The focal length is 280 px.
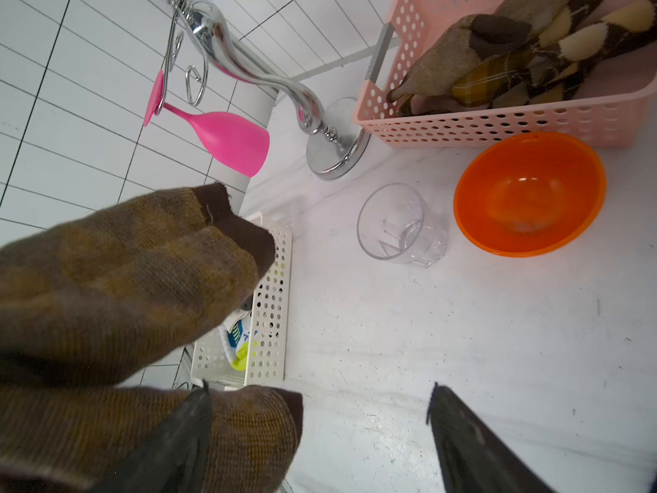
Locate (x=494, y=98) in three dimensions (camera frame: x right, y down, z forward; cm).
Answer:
(19.2, -16.0, 32.7)

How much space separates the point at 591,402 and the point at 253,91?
882 millimetres

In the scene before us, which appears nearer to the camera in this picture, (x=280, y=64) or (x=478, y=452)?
(x=478, y=452)

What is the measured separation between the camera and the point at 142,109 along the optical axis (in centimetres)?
61.9

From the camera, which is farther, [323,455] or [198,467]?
[323,455]

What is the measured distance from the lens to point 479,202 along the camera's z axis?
11.95 inches

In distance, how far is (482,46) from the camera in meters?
0.28

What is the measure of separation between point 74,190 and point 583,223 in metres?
0.82

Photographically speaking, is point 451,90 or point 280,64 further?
point 280,64

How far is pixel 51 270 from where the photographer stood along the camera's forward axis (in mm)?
79

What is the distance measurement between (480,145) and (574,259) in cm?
15.1

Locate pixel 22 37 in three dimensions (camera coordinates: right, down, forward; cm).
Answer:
(-56.0, -35.7, 47.9)

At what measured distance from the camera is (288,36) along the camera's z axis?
0.63 m

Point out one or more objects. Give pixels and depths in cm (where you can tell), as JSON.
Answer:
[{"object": "clear cup", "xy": [400, 226]}, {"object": "sock", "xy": [98, 298]}, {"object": "orange bowl", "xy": [527, 192], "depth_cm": 28.9}]

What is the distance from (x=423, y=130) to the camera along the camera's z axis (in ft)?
1.14

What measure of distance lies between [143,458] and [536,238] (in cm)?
32.5

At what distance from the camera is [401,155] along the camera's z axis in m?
0.43

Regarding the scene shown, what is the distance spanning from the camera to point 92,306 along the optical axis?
0.08 meters
